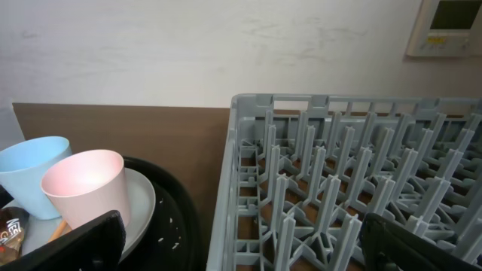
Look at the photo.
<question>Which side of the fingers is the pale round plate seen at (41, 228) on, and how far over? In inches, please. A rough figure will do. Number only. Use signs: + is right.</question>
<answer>-9</answer>
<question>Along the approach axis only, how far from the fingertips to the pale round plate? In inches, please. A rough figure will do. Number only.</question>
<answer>6</answer>
